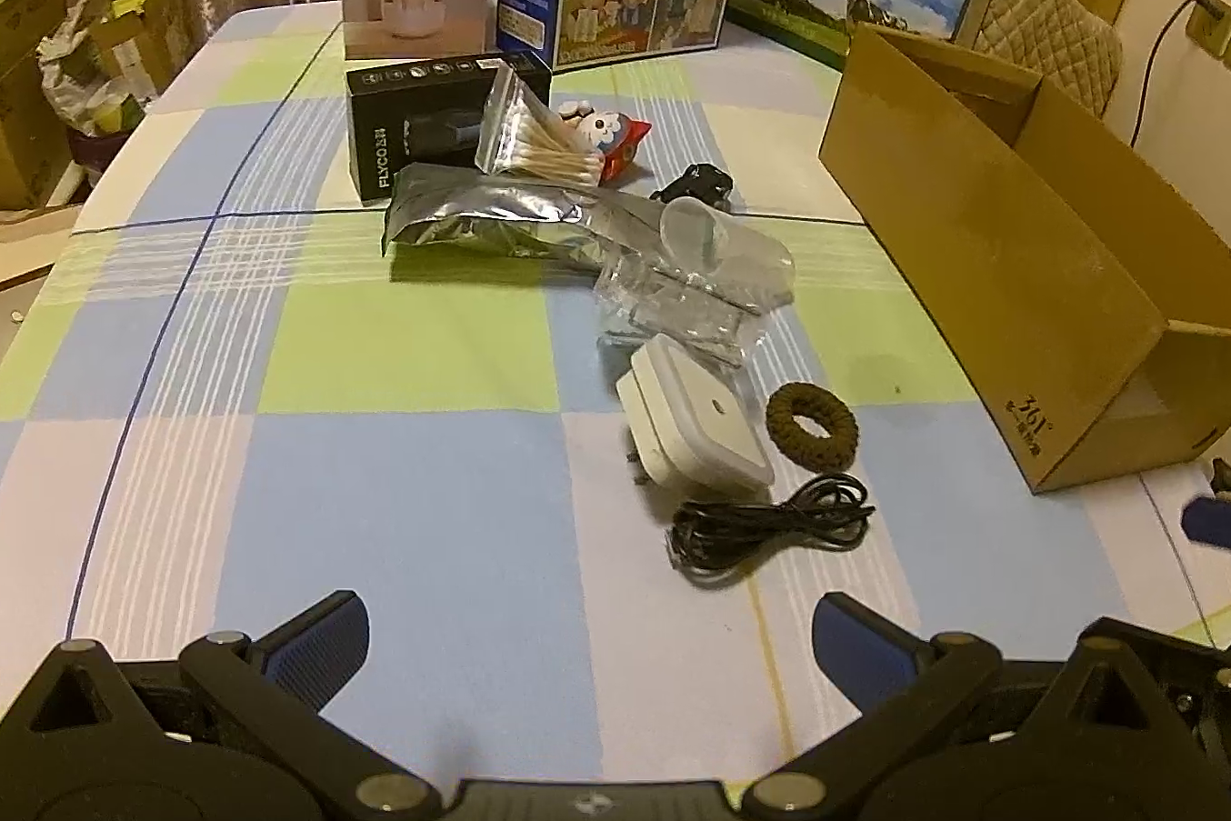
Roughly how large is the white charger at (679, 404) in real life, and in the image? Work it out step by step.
Actual span ≈ 6.9 cm
Edges: (651, 339), (717, 491)
Span in pixels = √((717 − 651)² + (491 − 339)²) = 166 px
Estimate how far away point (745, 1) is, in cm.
67.7
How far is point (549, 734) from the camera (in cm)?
22.7
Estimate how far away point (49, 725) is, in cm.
6.2
